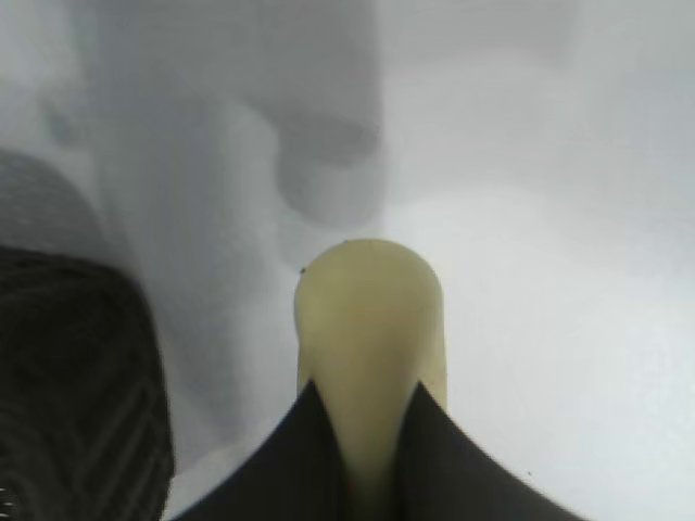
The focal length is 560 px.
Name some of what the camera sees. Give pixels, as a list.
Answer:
- pastry (369,327)

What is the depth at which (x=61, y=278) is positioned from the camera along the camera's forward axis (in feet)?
0.724

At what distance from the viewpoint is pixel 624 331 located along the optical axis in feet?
0.663

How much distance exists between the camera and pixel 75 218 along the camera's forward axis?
25.0cm

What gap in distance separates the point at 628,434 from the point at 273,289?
0.150 metres

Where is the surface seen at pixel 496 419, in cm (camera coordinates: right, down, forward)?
(5.9, 6.9, 22.6)

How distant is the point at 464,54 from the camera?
186 mm

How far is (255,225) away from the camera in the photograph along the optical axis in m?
0.229

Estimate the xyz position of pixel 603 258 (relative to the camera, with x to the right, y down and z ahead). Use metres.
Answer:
(0.088, 0.004, 0.197)

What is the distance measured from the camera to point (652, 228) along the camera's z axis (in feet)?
0.620

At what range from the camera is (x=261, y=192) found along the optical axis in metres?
0.223

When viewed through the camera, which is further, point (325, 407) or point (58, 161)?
point (58, 161)

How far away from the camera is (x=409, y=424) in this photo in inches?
3.41

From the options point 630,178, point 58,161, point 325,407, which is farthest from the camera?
point 58,161

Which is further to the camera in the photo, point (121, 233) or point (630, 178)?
point (121, 233)

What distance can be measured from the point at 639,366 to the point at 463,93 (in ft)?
0.385

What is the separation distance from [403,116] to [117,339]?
140 mm

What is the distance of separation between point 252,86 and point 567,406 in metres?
0.171
